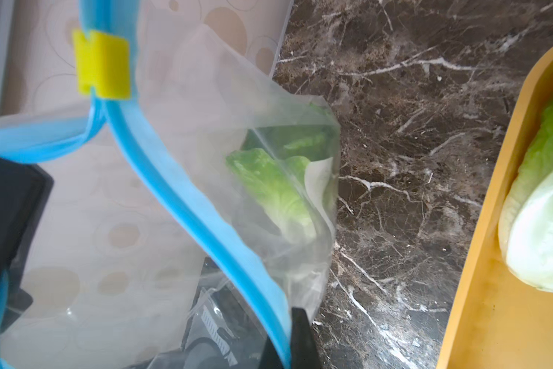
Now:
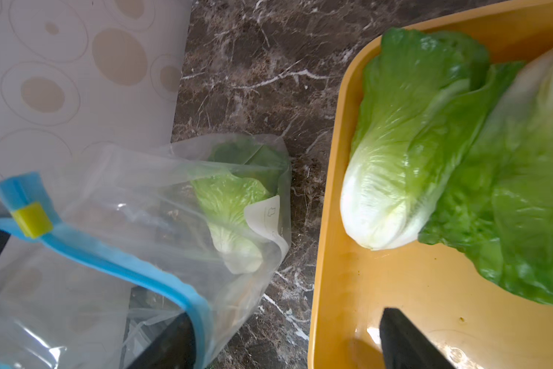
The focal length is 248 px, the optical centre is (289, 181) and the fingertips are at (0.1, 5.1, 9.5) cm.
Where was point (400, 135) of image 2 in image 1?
out of view
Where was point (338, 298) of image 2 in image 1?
[468, 332]
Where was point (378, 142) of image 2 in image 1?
out of view
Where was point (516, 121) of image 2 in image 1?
out of view
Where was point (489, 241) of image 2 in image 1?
out of view
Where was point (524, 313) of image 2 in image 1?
out of view
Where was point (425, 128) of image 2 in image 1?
out of view
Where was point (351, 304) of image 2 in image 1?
[480, 341]
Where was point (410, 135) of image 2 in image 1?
out of view
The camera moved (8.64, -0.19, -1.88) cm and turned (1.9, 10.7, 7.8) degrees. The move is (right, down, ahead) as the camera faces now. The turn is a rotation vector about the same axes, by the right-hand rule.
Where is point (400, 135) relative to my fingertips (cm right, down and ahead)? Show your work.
Match in image 1: out of view, so can't triangulate
Depth by eye ~ 18.9 cm
Right of the camera ~ 8.5 cm
Down from the camera ~ -3.3 cm
From the fingertips = (right, down, depth) - fingertips = (8.5, -3.3, 18.9) - (0.1, 5.1, 9.5) = (8.4, -8.4, 9.4) cm
Between the fingers? no
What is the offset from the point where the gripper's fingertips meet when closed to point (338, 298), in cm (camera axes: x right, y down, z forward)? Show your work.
Match in image 1: (468, 332)
Lens distortion: small
Without the rotation = (468, 332) rotated by (-1.9, -10.7, -7.8) degrees = (425, 305)
Parallax in x = 425 - 338 = 87 px
Pixels from centre = 425 - 289 = 136 px
Depth = (focal length * move right - pixels from centre * move ahead) / parallax = (248 * 8.64 - 136 * (-1.88)) / 87 = (2142.72 - (-255.68)) / 87 = 2398.4 / 87 = 27.6 cm
Right of the camera ~ 5.5 cm
Down from the camera ~ 12.1 cm
From the fingertips = (right, down, depth) - fingertips = (5.5, 12.1, 27.6) - (0.1, 5.1, 9.5) = (5.4, 7.0, 18.1) cm
Between the fingers? no
